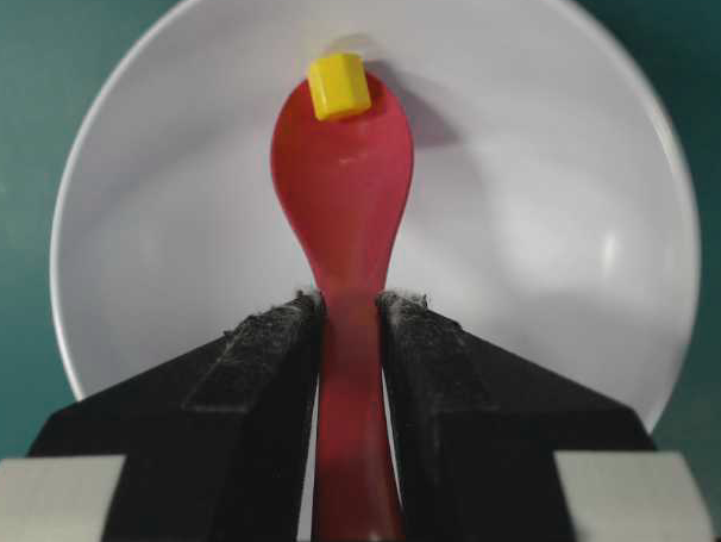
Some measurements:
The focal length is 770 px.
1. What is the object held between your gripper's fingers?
It is a red spoon.
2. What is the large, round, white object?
A bowl.
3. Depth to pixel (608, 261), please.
0.199 meters
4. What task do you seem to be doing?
You seem to be using a utensil to scoop up or move a small block in a bowl.
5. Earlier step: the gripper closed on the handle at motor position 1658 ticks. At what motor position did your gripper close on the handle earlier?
1658 ticks.
